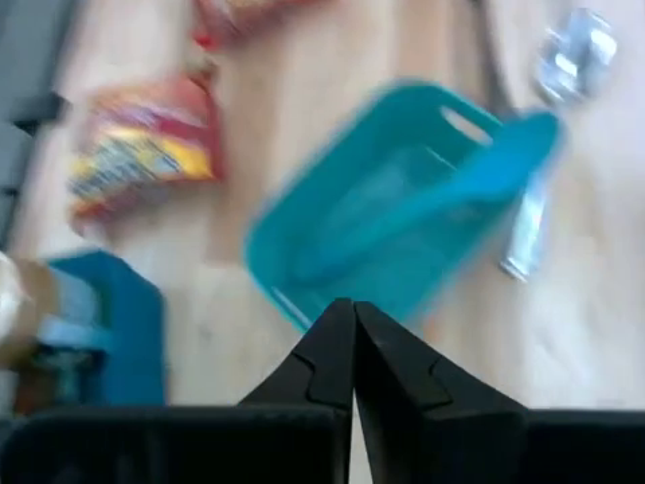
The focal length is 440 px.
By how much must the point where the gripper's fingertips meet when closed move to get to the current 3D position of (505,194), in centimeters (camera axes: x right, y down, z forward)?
(8.7, -4.4, 11.8)

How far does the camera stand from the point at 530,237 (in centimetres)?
27.1

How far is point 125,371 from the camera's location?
0.874ft

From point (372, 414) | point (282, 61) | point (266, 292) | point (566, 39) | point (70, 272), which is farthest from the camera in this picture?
point (282, 61)

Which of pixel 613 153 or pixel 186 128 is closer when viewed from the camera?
pixel 613 153

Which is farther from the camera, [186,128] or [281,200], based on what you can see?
[186,128]

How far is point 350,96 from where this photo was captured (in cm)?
33.5

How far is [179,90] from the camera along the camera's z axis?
31.9cm

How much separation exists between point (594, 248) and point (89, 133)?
34.9 cm

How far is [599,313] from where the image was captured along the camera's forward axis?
25.0 centimetres

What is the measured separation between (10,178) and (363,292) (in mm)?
338

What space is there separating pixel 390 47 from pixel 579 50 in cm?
13.0

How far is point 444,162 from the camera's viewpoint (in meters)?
0.294

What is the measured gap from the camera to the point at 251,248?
25.0cm

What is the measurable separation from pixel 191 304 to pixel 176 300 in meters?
0.013

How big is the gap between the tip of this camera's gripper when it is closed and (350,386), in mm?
46

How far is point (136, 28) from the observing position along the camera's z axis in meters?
0.415

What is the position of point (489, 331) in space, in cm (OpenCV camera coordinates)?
(9.9, 5.3, 26.1)

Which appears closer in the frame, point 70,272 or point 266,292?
point 266,292

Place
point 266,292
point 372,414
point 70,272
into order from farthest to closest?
point 70,272
point 266,292
point 372,414

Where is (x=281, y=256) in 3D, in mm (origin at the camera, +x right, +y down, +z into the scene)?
(-26, 9, 278)

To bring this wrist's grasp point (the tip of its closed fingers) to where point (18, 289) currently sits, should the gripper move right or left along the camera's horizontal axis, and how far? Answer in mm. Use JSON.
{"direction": "left", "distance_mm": 159}

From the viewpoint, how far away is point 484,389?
63mm

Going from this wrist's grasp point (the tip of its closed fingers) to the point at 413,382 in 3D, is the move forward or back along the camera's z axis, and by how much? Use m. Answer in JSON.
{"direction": "back", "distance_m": 0.044}

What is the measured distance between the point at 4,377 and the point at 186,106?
214mm

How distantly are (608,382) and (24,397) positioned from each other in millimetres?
352

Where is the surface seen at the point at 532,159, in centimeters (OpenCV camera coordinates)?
(10.3, -4.1, 21.6)
